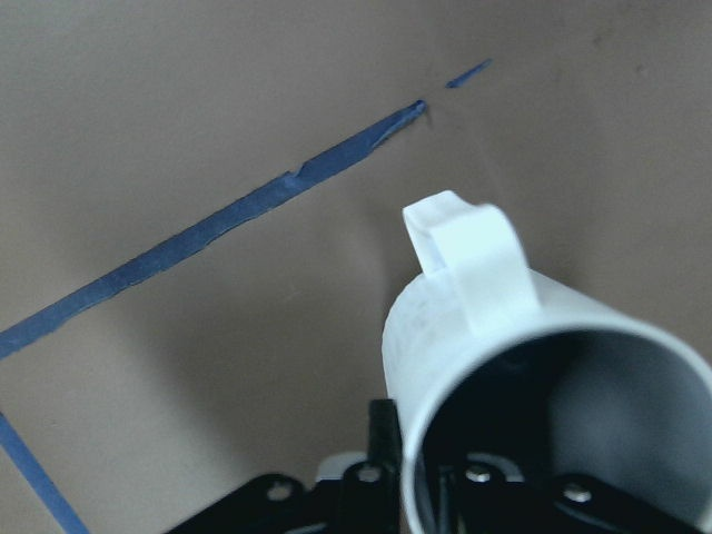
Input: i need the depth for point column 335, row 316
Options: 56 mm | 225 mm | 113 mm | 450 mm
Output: 225 mm
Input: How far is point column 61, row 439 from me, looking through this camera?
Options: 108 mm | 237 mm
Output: 237 mm
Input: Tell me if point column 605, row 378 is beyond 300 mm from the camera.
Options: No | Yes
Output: No
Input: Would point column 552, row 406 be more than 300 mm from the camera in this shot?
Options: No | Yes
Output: No
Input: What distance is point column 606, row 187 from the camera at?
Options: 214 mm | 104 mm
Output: 214 mm
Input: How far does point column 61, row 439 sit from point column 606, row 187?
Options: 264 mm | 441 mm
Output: 264 mm
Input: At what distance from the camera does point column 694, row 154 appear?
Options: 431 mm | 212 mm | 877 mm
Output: 212 mm
